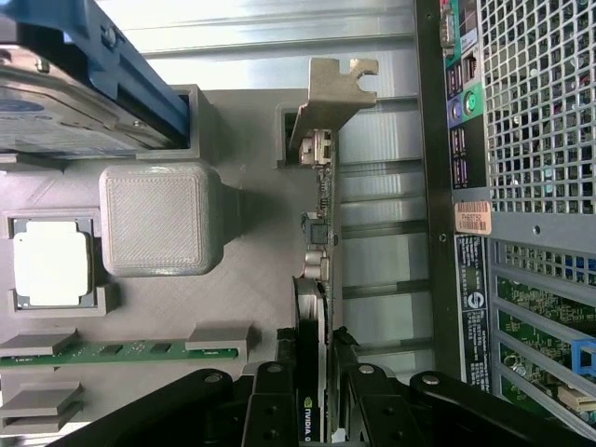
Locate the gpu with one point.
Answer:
(315,223)

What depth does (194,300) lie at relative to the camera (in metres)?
0.236

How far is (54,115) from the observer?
12.2cm

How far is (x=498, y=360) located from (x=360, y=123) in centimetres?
17.4

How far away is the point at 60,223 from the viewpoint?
8.54 inches

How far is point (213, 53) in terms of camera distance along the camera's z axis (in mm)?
233

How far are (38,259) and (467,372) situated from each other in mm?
272

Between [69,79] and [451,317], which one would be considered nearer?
[69,79]

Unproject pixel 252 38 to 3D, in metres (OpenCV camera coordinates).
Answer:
(-0.028, -0.121, 0.233)

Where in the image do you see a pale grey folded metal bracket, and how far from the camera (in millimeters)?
[330,92], 110 millimeters

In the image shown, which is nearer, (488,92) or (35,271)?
(488,92)

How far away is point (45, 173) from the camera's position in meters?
0.224

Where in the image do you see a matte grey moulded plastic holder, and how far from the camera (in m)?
(256,289), 0.239 m

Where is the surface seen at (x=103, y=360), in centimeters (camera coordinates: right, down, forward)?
(-11.3, 7.8, 21.2)

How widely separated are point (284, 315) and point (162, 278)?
0.082 meters

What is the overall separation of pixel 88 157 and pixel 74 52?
0.145m

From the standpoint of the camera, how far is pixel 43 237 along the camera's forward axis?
0.705ft

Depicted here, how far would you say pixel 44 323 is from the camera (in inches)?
8.93

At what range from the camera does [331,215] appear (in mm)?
143

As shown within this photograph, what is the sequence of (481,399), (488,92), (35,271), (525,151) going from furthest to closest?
(35,271) → (488,92) → (525,151) → (481,399)
